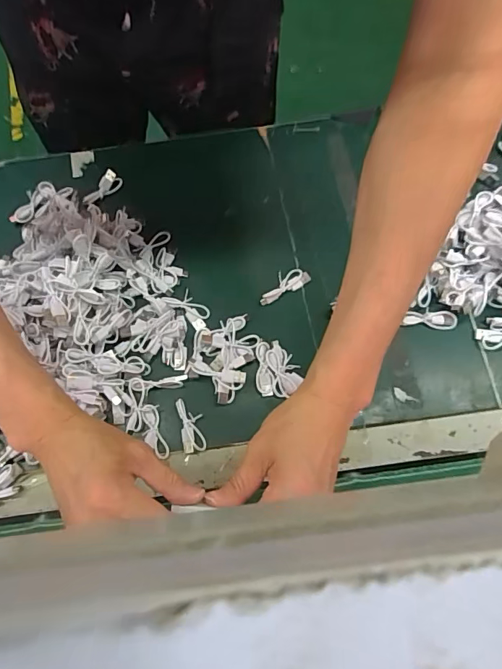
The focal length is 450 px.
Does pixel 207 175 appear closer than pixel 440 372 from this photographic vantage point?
No

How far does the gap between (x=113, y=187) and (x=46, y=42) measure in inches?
6.75

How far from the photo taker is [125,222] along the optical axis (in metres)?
0.539

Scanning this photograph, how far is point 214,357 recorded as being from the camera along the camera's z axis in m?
0.496

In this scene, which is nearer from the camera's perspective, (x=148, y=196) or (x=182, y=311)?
(x=182, y=311)

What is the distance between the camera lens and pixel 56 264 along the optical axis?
48.4 centimetres

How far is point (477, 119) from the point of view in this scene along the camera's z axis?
0.322 meters

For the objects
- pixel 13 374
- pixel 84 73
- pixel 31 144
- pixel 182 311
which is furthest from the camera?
pixel 31 144

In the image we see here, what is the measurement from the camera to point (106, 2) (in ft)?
1.702

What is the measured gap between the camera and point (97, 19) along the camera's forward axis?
20.89 inches

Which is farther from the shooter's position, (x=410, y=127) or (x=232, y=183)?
(x=232, y=183)

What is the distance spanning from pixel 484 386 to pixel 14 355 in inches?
18.53

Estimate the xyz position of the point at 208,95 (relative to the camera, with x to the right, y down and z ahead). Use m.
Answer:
(-0.059, -0.321, 0.625)

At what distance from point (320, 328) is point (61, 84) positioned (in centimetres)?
45.5

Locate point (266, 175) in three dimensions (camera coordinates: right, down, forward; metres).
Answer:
(0.018, -0.201, 0.592)

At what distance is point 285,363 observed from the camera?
0.494 metres

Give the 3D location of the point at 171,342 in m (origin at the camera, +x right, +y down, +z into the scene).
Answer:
(-0.088, 0.010, 0.491)

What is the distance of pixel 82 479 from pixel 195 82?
1.716 feet

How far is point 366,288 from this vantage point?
354mm

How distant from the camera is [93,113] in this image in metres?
0.622

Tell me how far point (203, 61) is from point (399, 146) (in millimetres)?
347

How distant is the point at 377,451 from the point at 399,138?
0.982 feet

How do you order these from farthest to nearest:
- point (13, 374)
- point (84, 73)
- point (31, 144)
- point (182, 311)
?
point (31, 144) > point (84, 73) > point (182, 311) > point (13, 374)
